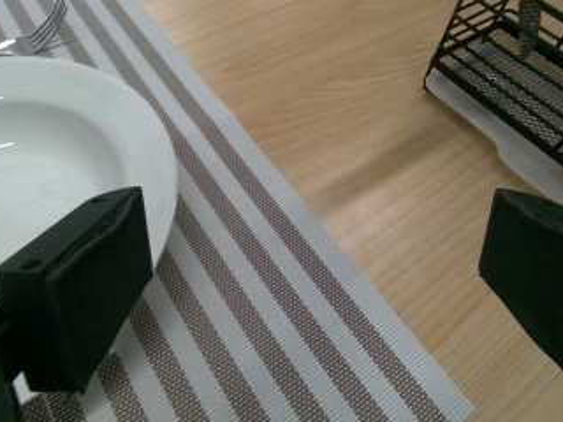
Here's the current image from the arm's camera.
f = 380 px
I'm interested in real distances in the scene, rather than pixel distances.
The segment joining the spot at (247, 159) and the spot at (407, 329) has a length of 14 cm.
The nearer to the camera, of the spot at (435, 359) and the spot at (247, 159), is the spot at (435, 359).
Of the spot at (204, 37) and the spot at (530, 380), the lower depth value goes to the spot at (530, 380).
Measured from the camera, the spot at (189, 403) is 18 cm away.
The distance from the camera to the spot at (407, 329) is 20 cm.
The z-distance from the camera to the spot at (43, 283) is 6 cm.
